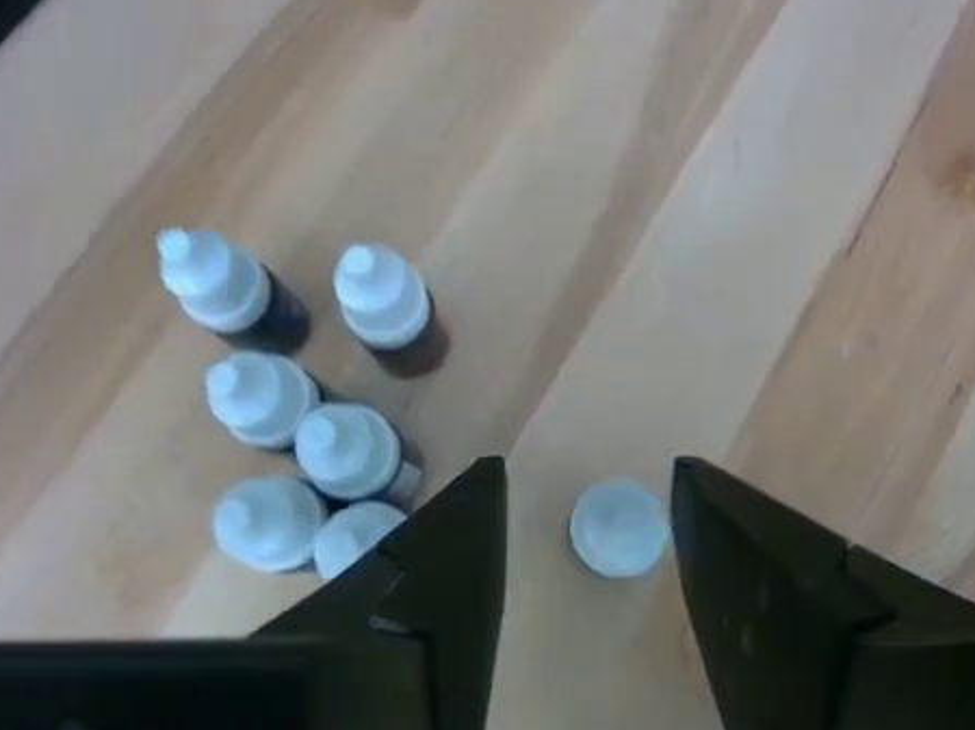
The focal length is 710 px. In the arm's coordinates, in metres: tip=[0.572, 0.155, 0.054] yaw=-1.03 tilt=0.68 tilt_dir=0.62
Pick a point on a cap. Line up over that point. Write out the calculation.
Cap: at (618, 527)
Going straight down, the gripper lands at: (599, 529)
Gap right in the picture ≈ 0.005 m
Gap up in the picture ≈ 0.001 m
Picture right, in the arm's axes = (cos(yaw), sin(yaw)) = (cos(-1.03), sin(-1.03)) = (0.515, -0.857)
Picture up, in the arm's axes = (-sin(yaw), cos(yaw)) = (0.857, 0.515)
Move = gap right * picture right + gap up * picture up = 0.005 * (0.515, -0.857) + 0.001 * (0.857, 0.515) = (0.003, -0.004) m
New position = tip + move = (0.572, 0.155) + (0.003, -0.004) = (0.575, 0.151) m
Length of the move = sqrt(0.003^2 + (-0.004)^2) = 0.005 m
Lined up before the move (within 0.02 m)? 0.005 < 0.02, so yes
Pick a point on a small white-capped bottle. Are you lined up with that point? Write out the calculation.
Small white-capped bottle: at (239, 302)
Going straight down, the gripper lands at: (599, 529)
Gap right in the picture ≈ -0.072 m
Gap up in the picture ≈ 0.043 m
Picture right, in the arm's axes = (cos(yaw), sin(yaw)) = (cos(-1.03), sin(-1.03)) = (0.515, -0.857)
Picture up, in the arm's axes = (-sin(yaw), cos(yaw)) = (0.857, 0.515)
Move = gap right * picture right + gap up * picture up = -0.072 * (0.515, -0.857) + 0.043 * (0.857, 0.515) = (0.000, 0.084) m
New position = tip + move = (0.572, 0.155) + (0.000, 0.084) = (0.572, 0.239) m
Length of the move = sqrt(0.000^2 + 0.084^2) = 0.084 m
Lined up (within 0.02 m)? 0.084 >= 0.02, so no
